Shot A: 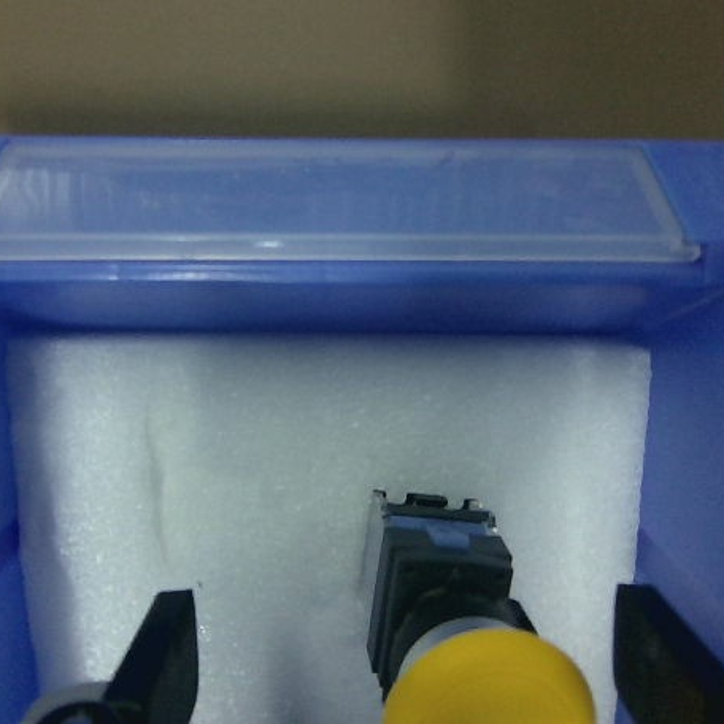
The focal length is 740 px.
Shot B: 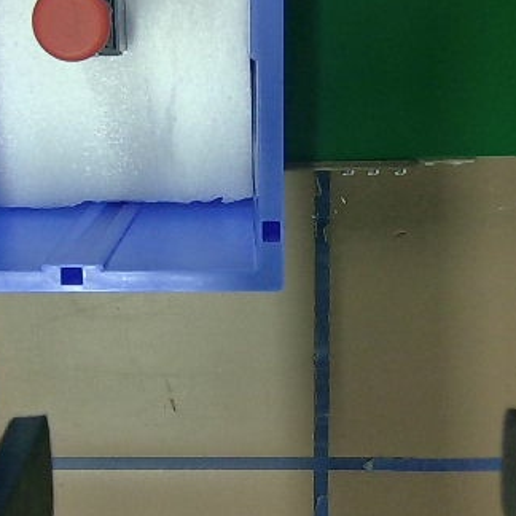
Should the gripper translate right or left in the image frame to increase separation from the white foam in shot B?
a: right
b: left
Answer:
a: right
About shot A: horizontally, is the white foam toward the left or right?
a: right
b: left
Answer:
b: left
